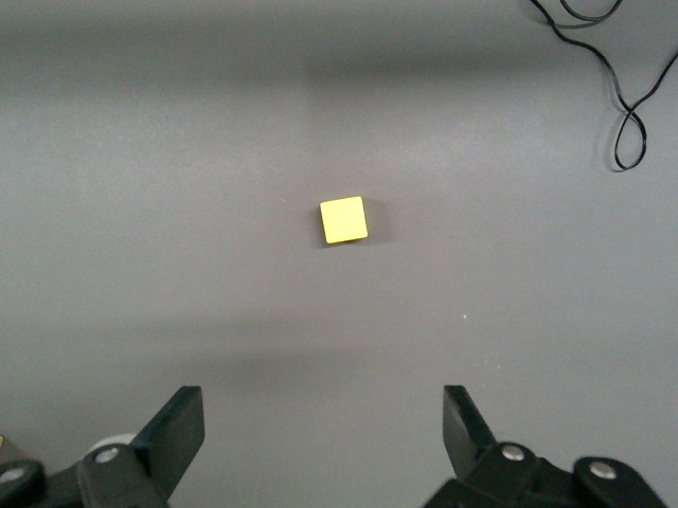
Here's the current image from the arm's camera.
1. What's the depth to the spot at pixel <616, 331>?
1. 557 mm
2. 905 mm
1.
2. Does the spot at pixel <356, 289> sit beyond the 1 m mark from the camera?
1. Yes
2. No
2.
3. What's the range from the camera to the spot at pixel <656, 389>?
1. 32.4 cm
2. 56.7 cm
2.
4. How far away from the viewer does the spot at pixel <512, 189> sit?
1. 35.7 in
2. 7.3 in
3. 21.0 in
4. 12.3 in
3.
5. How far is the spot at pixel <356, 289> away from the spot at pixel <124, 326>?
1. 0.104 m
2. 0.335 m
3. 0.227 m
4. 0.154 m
2.
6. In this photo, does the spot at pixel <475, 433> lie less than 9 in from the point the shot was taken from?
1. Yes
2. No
1.
